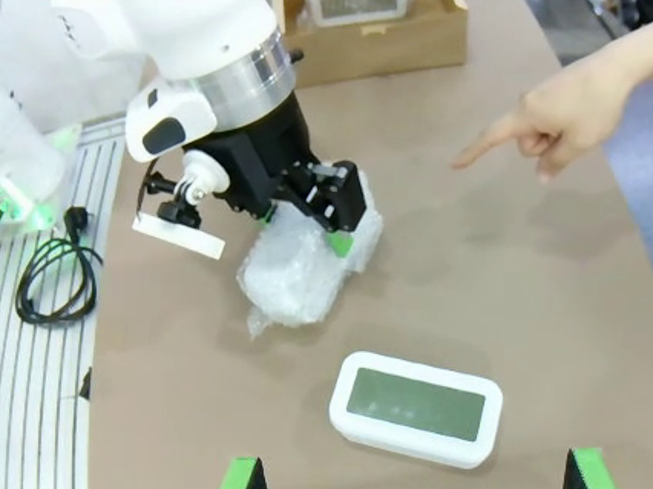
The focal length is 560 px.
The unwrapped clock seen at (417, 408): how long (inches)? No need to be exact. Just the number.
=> 5
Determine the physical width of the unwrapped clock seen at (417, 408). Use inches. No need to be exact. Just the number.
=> 3
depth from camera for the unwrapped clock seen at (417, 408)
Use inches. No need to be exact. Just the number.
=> 17
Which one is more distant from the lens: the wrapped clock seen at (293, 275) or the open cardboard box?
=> open cardboard box
